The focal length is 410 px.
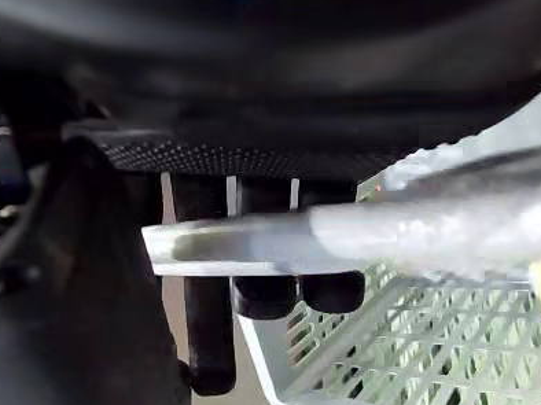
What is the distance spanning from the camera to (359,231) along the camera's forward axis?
0.09 m

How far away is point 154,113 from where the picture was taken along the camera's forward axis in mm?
55

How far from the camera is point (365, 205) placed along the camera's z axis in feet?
0.29

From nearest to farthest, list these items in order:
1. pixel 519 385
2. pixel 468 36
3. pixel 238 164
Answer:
pixel 468 36
pixel 238 164
pixel 519 385

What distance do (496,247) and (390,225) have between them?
0.065ft

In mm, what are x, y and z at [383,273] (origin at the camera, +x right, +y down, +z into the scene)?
(95, 60, 342)

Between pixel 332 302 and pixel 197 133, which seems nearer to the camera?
pixel 197 133

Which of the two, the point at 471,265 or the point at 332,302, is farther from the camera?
the point at 332,302

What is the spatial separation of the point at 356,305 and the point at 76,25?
4.27 inches

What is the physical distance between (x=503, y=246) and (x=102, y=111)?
0.209ft

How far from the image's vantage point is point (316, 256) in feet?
0.31

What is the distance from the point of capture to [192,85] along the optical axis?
0.05 m

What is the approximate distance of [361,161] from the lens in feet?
0.24

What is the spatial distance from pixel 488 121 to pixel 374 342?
26.1cm

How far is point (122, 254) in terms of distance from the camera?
5.8 cm

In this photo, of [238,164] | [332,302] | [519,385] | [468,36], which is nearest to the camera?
[468,36]

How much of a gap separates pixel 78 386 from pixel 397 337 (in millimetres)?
279

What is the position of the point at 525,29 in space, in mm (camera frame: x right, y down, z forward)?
(31, -21, 51)

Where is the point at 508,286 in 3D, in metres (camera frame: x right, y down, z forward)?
(0.180, 0.063, 0.307)

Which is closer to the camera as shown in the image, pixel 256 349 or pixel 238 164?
pixel 238 164

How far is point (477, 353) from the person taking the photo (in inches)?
10.29

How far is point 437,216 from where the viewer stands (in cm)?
7.5
